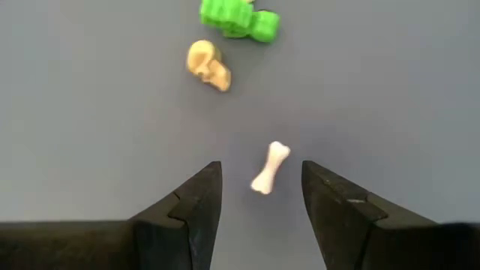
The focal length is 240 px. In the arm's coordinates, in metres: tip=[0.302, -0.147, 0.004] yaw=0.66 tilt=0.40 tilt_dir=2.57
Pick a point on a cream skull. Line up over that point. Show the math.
Cream skull: at (208, 65)
Spot straight below the gripper: (263, 172)
Gap right in the picture ≈ -0.023 m
Gap up in the picture ≈ 0.048 m
Picture right, in the arm's axes = (cos(yaw), sin(yaw)) = (cos(0.66), sin(0.66)) = (0.790, 0.613)
Picture up, in the arm's axes = (-sin(yaw), cos(yaw)) = (-0.613, 0.790)
Move = gap right × picture right + gap up × picture up = -0.023 × (0.790, 0.613) + 0.048 × (-0.613, 0.790) = (-0.048, 0.024) m
Target = tip + move = (0.302, -0.147) + (-0.048, 0.024) = (0.254, -0.123) m
Length of the move = √((-0.048)² + 0.024²) = 0.054 m
Lined up to begin with (within 0.02 m)? 0.054 ≥ 0.02, so no
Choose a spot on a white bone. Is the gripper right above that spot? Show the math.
White bone: at (269, 168)
Spot straight below the gripper: (263, 172)
Gap right in the picture ≈ 0.003 m
Gap up in the picture ≈ 0.002 m
Picture right, in the arm's axes = (cos(yaw), sin(yaw)) = (cos(0.66), sin(0.66)) = (0.790, 0.613)
Picture up, in the arm's axes = (-sin(yaw), cos(yaw)) = (-0.613, 0.790)
Move = gap right × picture right + gap up × picture up = 0.003 × (0.790, 0.613) + 0.002 × (-0.613, 0.790) = (0.001, 0.003) m
Target = tip + move = (0.302, -0.147) + (0.001, 0.003) = (0.303, -0.144) m
Length of the move = √(0.001² + 0.003²) = 0.003 m
Lined up (within 0.02 m)? 0.003 < 0.02, so yes
